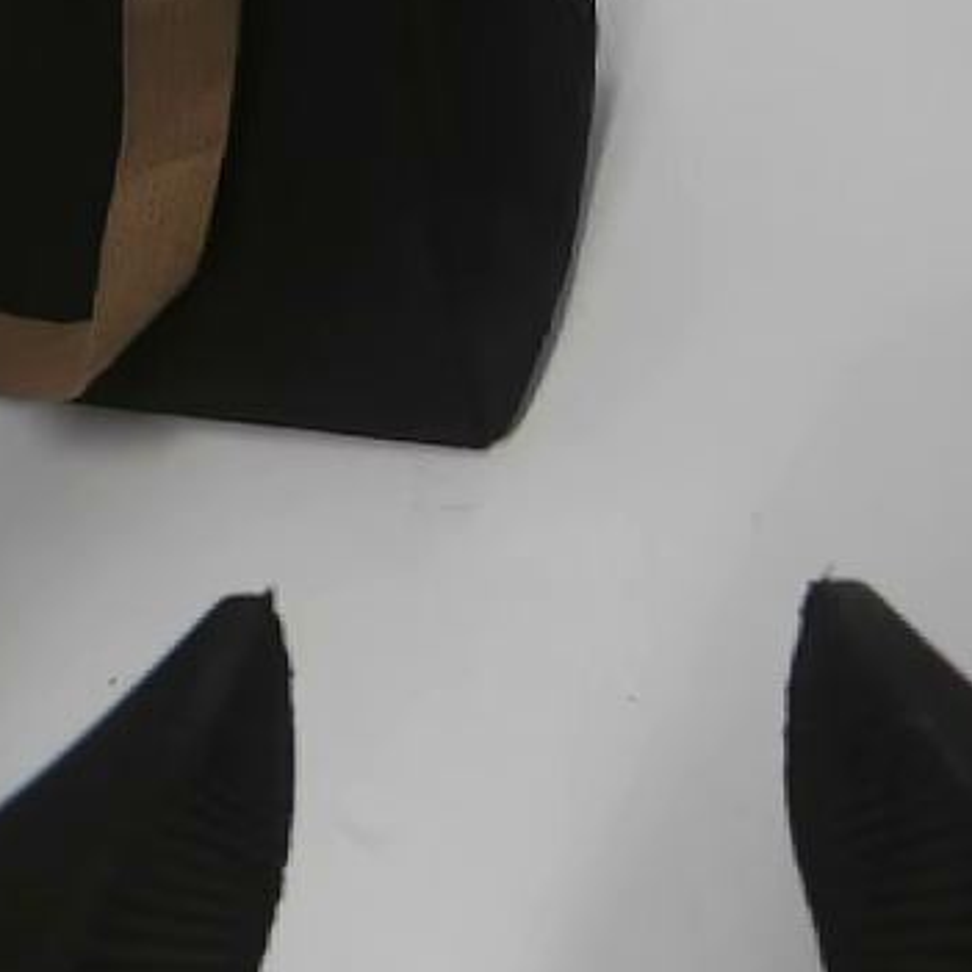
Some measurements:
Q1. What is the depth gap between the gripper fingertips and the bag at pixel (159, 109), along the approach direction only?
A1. Approx. 240 mm.

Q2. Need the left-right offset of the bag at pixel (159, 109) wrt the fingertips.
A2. Roughly 90 mm left.

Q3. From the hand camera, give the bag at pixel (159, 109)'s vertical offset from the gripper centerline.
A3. A correction of 3 mm up.

